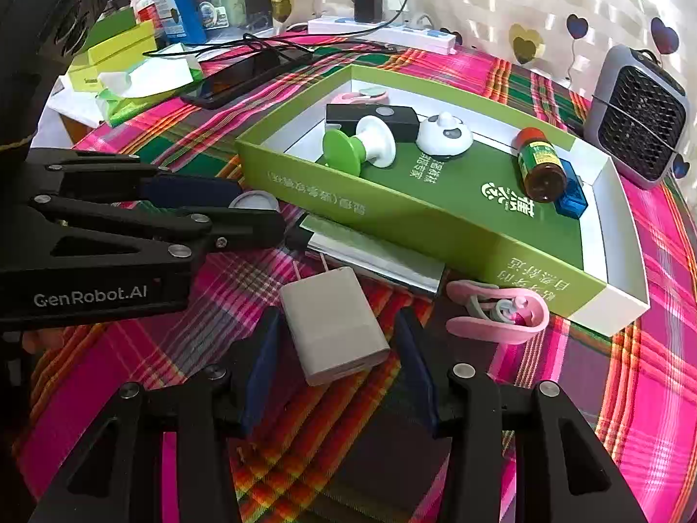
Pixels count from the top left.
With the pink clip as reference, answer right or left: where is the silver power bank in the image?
Left
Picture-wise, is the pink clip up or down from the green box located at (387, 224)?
Down
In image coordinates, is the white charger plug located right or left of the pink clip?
Left
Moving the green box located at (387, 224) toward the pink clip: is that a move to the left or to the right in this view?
Right
